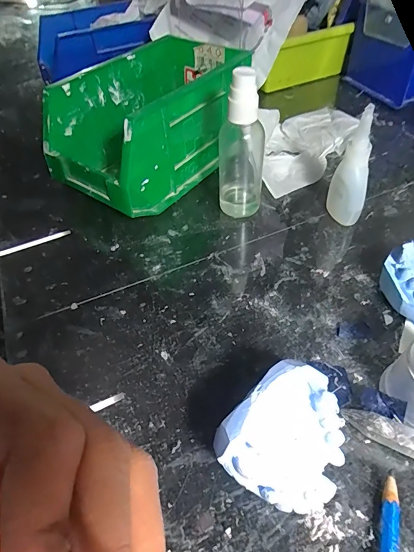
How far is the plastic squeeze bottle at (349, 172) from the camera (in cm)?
27.3
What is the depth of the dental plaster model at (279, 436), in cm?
17.3
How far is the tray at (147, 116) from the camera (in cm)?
33.2
